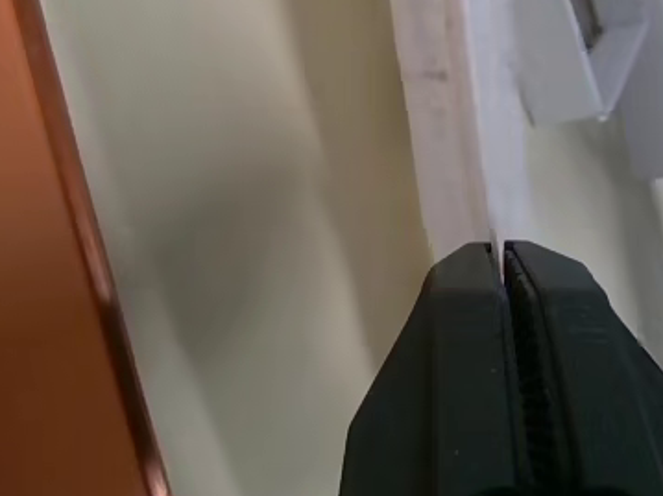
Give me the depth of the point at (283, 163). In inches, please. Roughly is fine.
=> roughly 5 in
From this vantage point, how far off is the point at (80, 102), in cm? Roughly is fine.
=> roughly 9 cm
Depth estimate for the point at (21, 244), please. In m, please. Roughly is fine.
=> roughly 0.08 m
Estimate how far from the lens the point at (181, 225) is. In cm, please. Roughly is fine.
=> roughly 11 cm
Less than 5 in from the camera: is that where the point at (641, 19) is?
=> nope
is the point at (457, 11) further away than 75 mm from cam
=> yep
